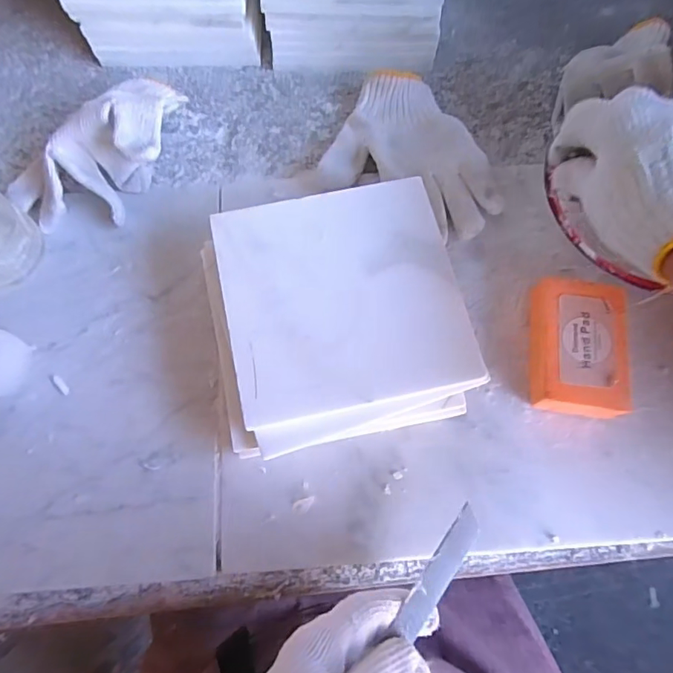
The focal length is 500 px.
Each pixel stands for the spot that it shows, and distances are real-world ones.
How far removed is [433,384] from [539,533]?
0.422 ft

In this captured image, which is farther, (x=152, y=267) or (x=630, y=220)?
(x=152, y=267)

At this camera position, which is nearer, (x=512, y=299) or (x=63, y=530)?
(x=63, y=530)

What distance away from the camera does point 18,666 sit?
985 millimetres

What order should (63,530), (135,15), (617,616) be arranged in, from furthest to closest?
(617,616) > (135,15) > (63,530)

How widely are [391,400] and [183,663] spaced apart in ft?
0.90

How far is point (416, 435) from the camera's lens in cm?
35.5

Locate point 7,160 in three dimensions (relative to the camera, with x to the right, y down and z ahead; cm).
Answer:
(-29.3, -15.7, 44.5)

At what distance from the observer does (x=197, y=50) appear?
0.47 metres

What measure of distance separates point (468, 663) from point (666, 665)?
875 mm

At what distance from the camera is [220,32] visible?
45.2cm

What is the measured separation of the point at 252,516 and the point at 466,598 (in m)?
0.23

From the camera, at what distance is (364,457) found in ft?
1.15

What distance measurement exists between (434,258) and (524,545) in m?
0.20

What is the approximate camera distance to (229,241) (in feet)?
1.11

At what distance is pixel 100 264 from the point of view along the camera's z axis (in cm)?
39.9

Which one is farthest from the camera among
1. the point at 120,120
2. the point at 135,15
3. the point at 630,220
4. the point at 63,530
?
the point at 135,15

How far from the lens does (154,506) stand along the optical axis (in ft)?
1.11

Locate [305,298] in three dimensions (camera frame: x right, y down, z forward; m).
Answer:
(-0.020, -0.025, 0.325)

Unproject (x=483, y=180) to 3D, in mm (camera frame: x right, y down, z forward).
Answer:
(122, -130, 414)

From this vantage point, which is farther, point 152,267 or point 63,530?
point 152,267

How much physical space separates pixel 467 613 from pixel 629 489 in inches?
7.18

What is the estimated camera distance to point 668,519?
33.6 cm
